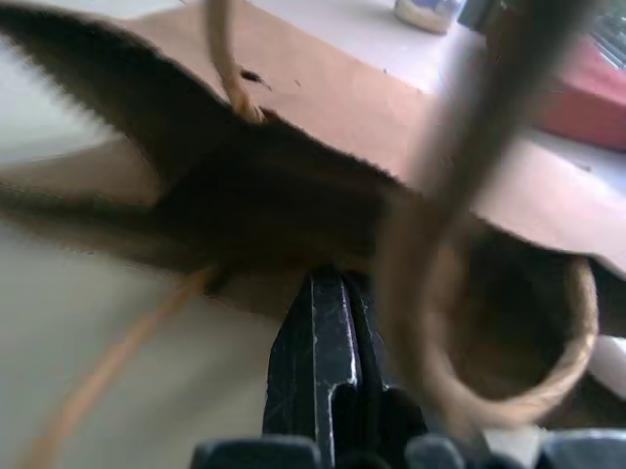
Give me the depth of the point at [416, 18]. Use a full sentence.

The scene depth at the point at [416, 18] is 423 mm.

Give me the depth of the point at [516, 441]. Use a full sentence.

The scene depth at the point at [516, 441] is 58 mm.

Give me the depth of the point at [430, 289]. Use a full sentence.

The scene depth at the point at [430, 289] is 67 mm.

